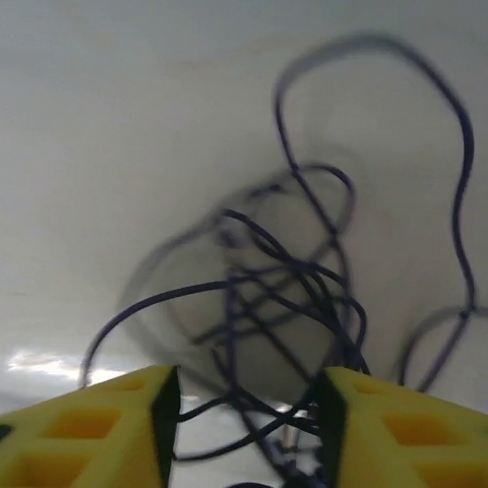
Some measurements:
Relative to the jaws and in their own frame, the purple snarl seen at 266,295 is 5 millimetres to the right, 7 millimetres up and 28 millimetres forward.
